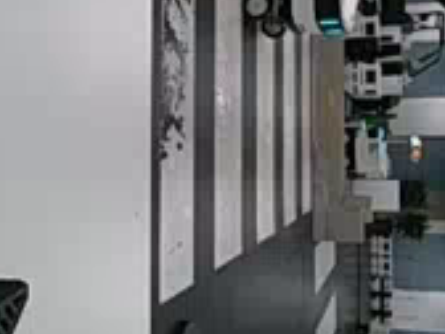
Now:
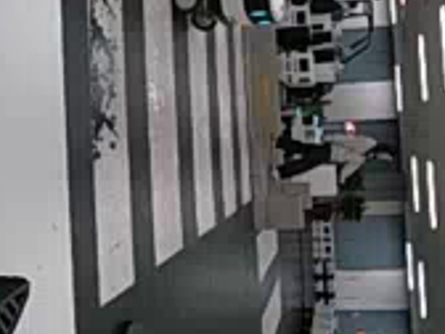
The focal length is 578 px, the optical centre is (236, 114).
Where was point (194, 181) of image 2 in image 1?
[256, 187]
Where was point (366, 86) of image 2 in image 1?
[434, 101]
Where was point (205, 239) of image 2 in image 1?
[263, 246]
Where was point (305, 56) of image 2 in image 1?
[373, 68]
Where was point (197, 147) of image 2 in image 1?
[260, 153]
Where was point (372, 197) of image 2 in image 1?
[435, 216]
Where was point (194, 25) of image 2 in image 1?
[263, 31]
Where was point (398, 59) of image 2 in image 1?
out of view
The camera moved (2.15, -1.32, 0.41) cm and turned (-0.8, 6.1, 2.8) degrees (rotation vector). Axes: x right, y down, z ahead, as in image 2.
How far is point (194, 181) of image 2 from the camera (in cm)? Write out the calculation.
Same point in image 1: (256, 187)
Lens distortion: small
Without the rotation = (256, 187) rotated by (0.8, -6.1, -2.8) degrees = (198, 179)
Shift in x = 198 - 194 = 4 px, too small to triangulate
Estimated depth: about 407.7 cm
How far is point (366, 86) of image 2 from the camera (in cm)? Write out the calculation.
Same point in image 1: (434, 101)
Lens distortion: small
Without the rotation = (434, 101) rotated by (0.8, -6.1, -2.8) degrees = (366, 86)
Shift in x = 366 - 366 = 0 px, too small to triangulate
Estimated depth: about 1280.5 cm
